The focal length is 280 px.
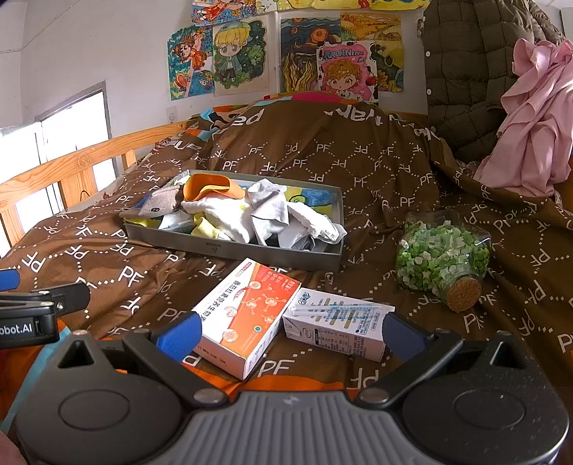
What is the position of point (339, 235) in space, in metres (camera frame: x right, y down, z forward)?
(0.079, 0.004, 0.414)

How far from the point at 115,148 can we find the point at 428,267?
82.1 centimetres

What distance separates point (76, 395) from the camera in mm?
42

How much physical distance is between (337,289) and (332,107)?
1.957ft

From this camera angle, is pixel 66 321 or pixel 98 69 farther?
pixel 98 69

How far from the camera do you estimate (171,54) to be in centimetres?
110.5

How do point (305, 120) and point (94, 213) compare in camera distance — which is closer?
point (94, 213)

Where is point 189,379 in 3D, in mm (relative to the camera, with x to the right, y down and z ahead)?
(-25, 36, 61)

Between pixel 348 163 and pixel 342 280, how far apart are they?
35.9cm

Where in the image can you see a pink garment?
(544, 114)

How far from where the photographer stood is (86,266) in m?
0.316

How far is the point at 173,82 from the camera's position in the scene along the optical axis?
1.169 metres

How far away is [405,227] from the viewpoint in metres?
0.391

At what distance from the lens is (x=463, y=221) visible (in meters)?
0.346

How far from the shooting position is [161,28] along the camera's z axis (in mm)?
1045

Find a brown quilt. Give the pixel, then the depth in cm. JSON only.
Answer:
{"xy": [326, 152], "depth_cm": 66.8}

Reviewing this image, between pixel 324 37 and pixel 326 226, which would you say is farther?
pixel 324 37

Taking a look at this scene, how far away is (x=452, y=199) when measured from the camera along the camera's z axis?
53.1 cm

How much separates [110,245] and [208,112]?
838 mm
